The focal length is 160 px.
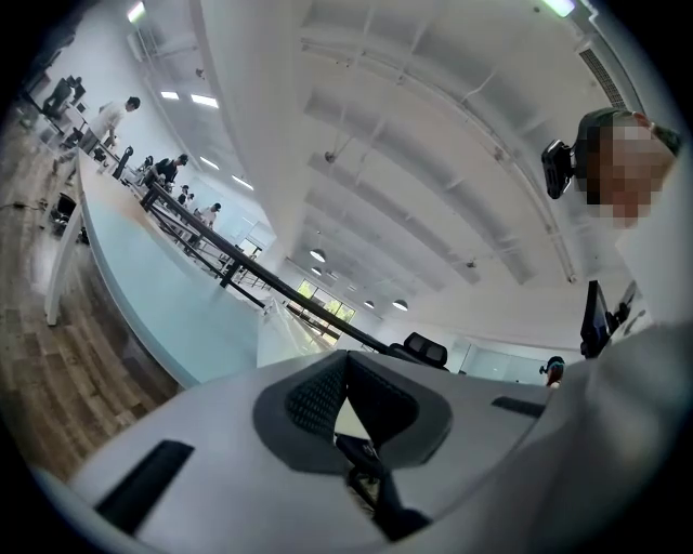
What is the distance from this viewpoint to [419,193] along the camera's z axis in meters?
2.583

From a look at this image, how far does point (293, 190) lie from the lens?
3726 mm

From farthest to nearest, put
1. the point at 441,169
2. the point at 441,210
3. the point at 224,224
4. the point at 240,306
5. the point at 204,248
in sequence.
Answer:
the point at 224,224, the point at 204,248, the point at 441,210, the point at 441,169, the point at 240,306

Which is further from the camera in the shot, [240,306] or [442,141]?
[442,141]

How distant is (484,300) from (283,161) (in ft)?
19.243

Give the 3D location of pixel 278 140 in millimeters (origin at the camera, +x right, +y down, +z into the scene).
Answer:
(-1164, -2290, 2198)

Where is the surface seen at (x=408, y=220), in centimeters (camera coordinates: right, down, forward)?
(133.1, -118.3, 333.7)

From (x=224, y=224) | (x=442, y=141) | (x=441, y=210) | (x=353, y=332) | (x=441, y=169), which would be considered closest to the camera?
(x=353, y=332)

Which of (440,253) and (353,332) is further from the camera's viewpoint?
(440,253)

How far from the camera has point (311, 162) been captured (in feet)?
10.333

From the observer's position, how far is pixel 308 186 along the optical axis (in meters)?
3.996

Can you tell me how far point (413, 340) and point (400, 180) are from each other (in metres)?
2.643

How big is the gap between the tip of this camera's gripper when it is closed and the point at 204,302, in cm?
77.9

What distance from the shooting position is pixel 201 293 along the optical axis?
626 mm

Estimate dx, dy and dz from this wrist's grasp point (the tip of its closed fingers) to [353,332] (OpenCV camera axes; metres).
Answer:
(0.040, 0.403, 1.125)

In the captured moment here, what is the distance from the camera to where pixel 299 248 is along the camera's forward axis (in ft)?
21.502

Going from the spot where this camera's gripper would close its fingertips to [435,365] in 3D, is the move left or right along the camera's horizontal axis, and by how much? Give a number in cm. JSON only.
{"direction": "right", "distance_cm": 58.7}

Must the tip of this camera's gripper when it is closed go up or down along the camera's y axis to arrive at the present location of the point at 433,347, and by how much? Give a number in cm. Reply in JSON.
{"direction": "down", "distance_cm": 47.5}

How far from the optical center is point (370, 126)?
6.219 feet

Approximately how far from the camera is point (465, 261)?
3.280 m

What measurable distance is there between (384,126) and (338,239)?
372.2 centimetres

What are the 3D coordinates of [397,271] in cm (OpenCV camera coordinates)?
(160.0, -11.0, 505.3)

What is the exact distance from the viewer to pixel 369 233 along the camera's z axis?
4.458m

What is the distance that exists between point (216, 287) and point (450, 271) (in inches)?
183.43

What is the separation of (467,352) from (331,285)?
572.6 cm

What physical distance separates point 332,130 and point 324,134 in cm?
26.3

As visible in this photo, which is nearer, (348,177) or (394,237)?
(348,177)
